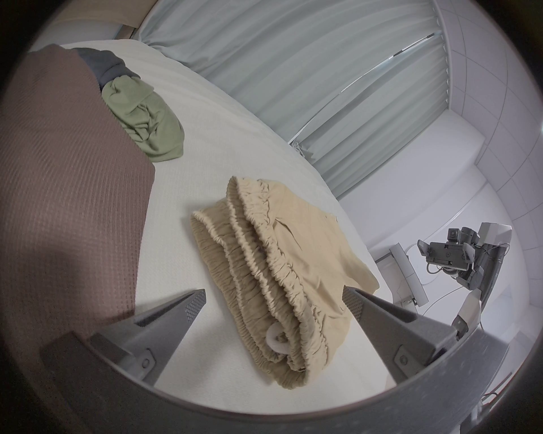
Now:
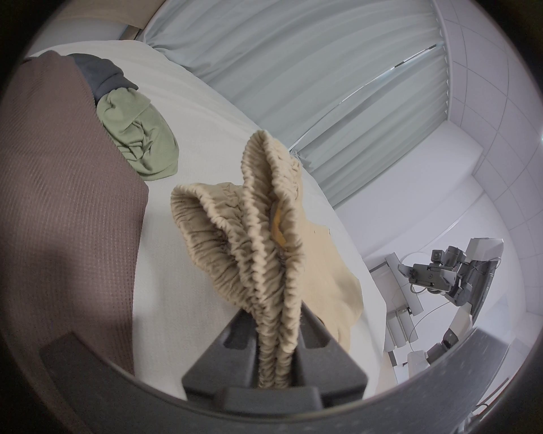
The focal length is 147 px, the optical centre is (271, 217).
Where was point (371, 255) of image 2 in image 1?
[375, 246]
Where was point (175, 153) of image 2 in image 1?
[181, 136]
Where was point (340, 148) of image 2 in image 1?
[341, 138]
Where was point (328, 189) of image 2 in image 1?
[330, 180]
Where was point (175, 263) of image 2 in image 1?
[183, 240]
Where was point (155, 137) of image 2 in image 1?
[160, 119]
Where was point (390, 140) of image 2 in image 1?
[392, 129]
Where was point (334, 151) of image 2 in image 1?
[336, 142]
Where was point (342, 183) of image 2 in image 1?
[345, 174]
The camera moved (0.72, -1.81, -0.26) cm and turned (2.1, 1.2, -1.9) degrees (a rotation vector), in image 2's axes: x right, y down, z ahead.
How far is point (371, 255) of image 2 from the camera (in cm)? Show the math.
Match in image 1: (375, 246)
Lens distortion: too large to triangulate
Depth: about 211.2 cm
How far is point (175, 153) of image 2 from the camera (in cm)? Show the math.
Match in image 1: (181, 136)
Lens distortion: too large to triangulate
Depth: about 14.6 cm
